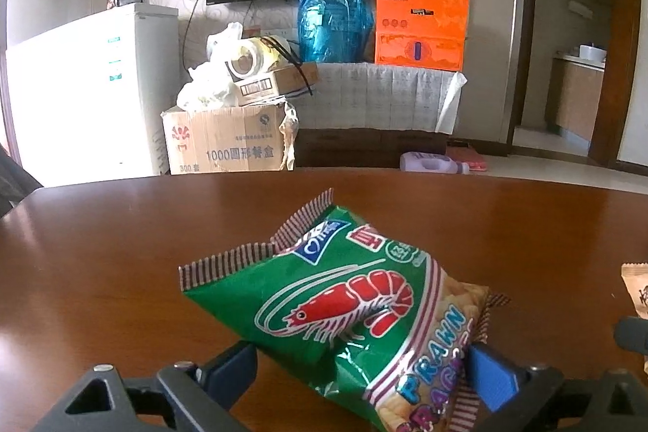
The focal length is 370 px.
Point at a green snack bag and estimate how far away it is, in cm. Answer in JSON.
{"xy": [354, 310], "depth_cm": 12.2}
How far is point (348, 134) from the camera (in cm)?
163.7
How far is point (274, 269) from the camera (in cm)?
12.5
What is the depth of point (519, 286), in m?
0.246
